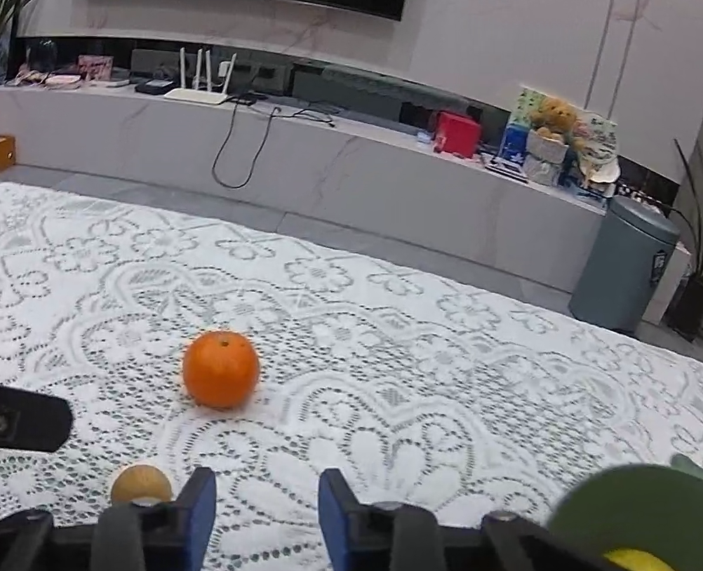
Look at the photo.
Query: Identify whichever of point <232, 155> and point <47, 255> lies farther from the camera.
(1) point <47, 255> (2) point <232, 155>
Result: 2
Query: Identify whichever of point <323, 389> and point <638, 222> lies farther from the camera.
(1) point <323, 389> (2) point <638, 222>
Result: 2
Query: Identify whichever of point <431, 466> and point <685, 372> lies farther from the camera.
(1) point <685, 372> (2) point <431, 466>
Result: 1
